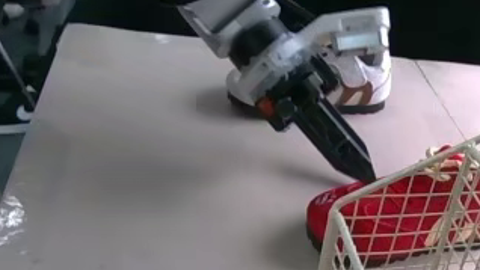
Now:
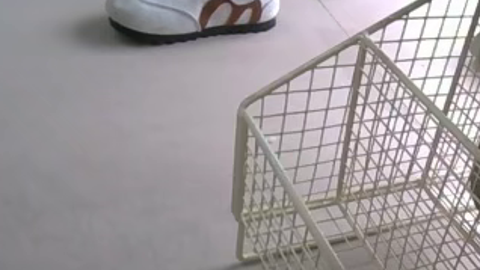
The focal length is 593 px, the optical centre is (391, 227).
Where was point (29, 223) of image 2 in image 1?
out of view
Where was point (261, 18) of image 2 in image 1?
[371, 101]
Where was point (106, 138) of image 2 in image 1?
[204, 210]
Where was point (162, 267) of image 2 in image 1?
out of view
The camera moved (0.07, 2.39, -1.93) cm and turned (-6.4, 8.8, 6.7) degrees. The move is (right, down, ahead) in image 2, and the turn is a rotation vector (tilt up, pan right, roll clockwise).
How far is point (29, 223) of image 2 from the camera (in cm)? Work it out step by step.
In image 1: out of view, so can't triangulate
Depth ≈ 34.0 cm
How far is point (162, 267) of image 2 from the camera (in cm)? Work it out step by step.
In image 1: out of view, so can't triangulate
Depth ≈ 33.8 cm
